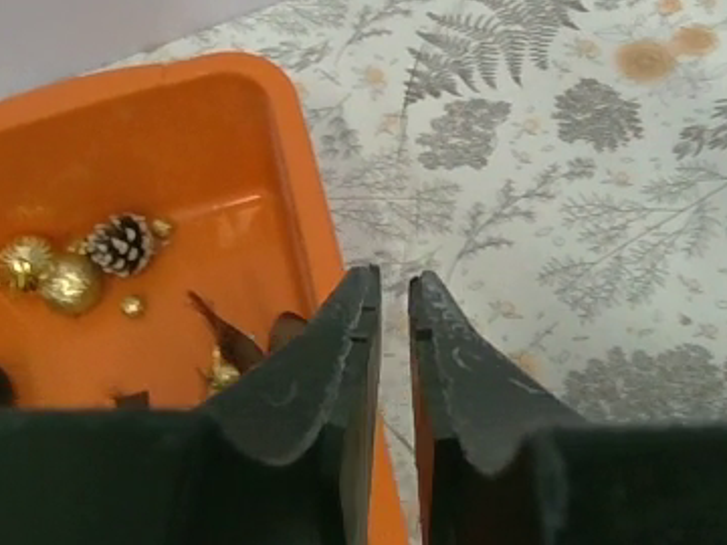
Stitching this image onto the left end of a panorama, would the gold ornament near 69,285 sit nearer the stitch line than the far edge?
no

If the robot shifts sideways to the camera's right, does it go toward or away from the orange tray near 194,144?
away from

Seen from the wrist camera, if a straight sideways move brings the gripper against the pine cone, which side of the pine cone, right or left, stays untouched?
left

